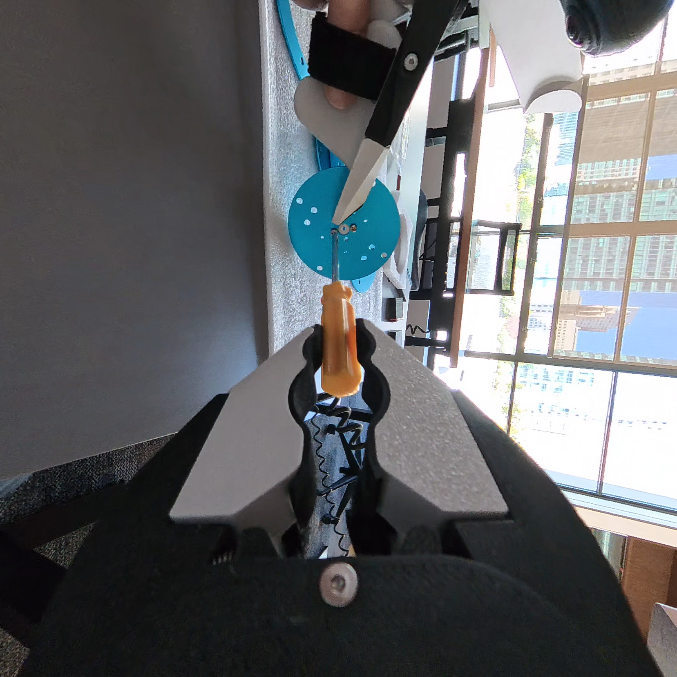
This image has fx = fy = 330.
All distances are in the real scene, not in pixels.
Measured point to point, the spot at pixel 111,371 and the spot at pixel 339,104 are 17.2 centimeters apart.
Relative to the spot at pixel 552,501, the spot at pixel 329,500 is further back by 210.2 centimeters.
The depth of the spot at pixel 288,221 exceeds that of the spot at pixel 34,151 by 12.8 centimeters.
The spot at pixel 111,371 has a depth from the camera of 13.7 centimeters.
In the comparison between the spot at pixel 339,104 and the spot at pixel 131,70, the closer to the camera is the spot at pixel 131,70.
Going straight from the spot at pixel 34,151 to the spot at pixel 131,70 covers 5.5 centimeters.
